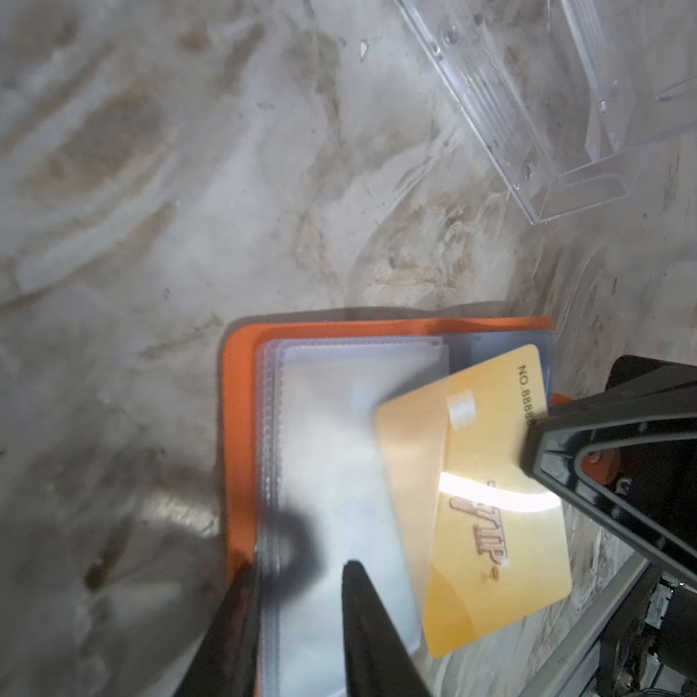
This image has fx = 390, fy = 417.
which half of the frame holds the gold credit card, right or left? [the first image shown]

right

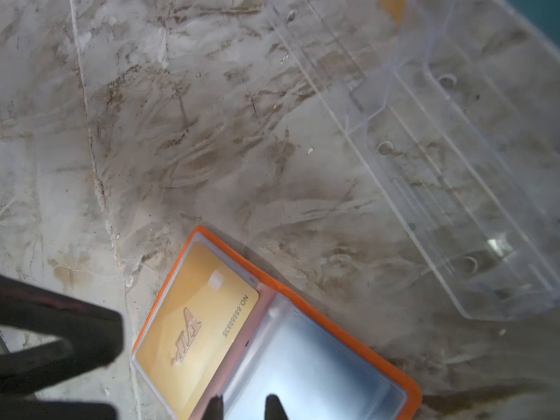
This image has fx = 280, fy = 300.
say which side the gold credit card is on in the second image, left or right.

left

